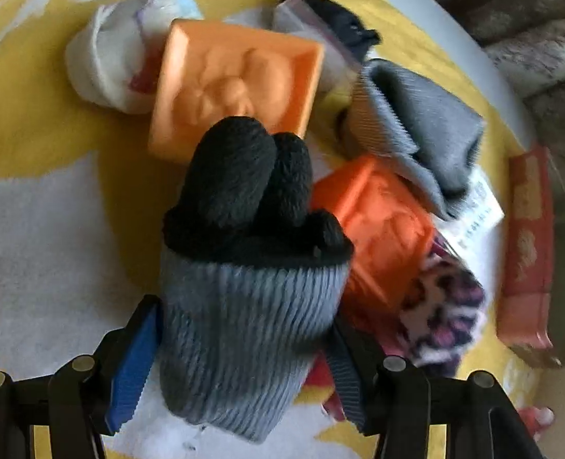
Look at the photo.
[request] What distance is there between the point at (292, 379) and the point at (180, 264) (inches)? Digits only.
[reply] 2.2
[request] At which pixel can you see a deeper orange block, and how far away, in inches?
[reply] (380, 227), 5.2 inches
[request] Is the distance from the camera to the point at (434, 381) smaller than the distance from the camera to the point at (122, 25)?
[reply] Yes.
